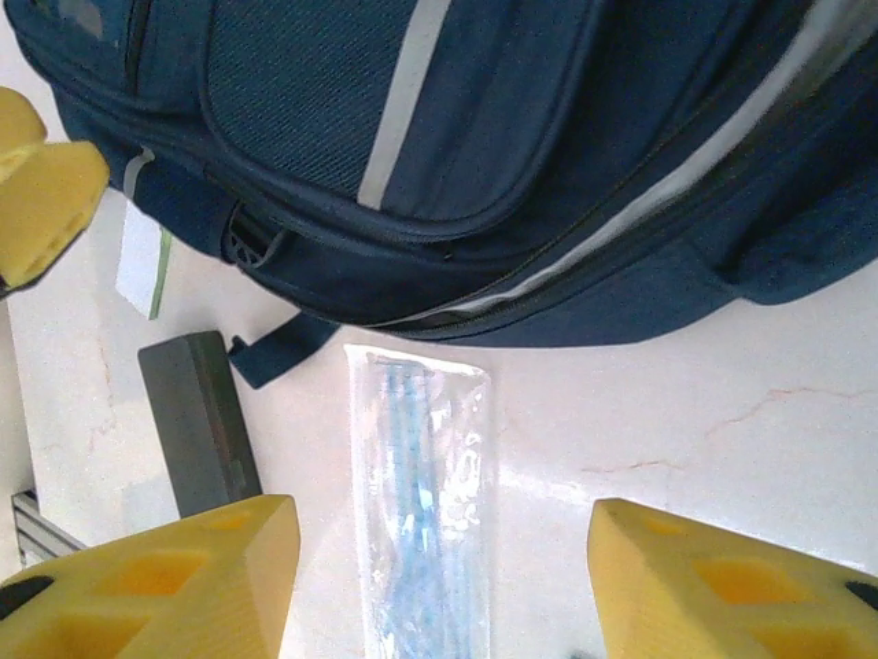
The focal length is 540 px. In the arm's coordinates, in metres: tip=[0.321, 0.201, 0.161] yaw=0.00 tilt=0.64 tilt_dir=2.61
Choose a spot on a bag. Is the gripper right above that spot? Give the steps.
Bag: at (480, 151)
Going straight down, the gripper lands at: (640, 364)
Error right in the picture ≈ -0.038 m
Error up in the picture ≈ 0.076 m
Picture right, in the arm's axes = (cos(yaw), sin(yaw)) = (cos(0.00), sin(0.00)) = (1.000, 0.000)
Picture up, in the arm's axes = (-sin(yaw), cos(yaw)) = (0.000, 1.000)
Move = error right × picture right + error up × picture up = -0.038 × (1.000, 0.000) + 0.076 × (0.000, 1.000) = (-0.038, 0.076) m
New position = tip + move = (0.321, 0.201) + (-0.038, 0.076) = (0.283, 0.277) m
Length of the move = √((-0.038)² + 0.076²) = 0.085 m
Lined up (within 0.02 m)? 0.085 ≥ 0.02, so no
